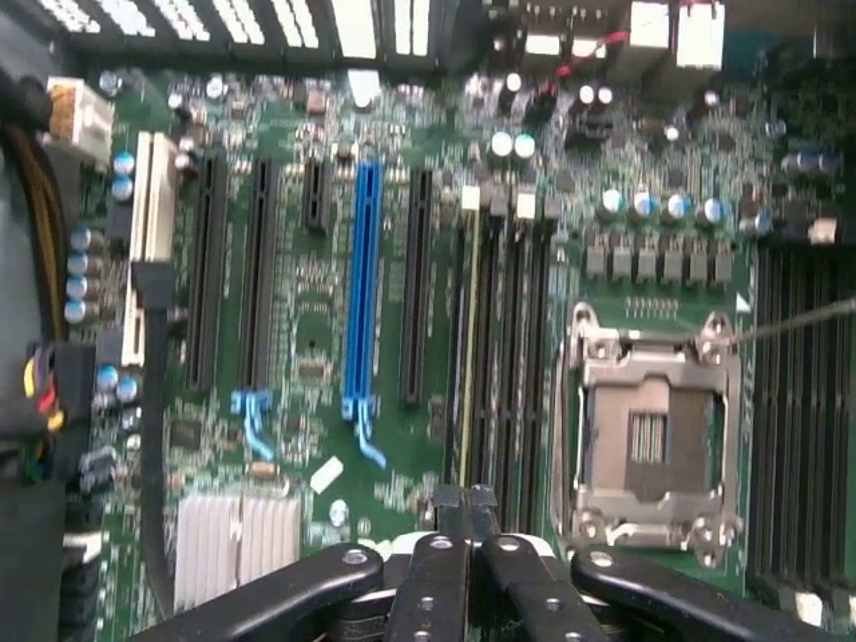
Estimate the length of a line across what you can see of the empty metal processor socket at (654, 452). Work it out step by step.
True span ≈ 8.4 cm
Edges: (654, 333), (654, 547)
Apparent span = 547 − 333 = 214 px
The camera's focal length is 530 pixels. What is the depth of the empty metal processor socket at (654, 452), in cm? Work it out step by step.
Depth = focal length × true span ÷ apparent span = 530 × 8.4 ÷ 214 = 20.8 cm
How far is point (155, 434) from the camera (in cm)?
19.8
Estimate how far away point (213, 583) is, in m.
0.19
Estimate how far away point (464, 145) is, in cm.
21.2
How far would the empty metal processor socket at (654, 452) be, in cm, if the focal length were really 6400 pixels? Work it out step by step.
Depth = focal length × true span ÷ apparent span = 6400 × 8.4 ÷ 214 = 251.2 cm
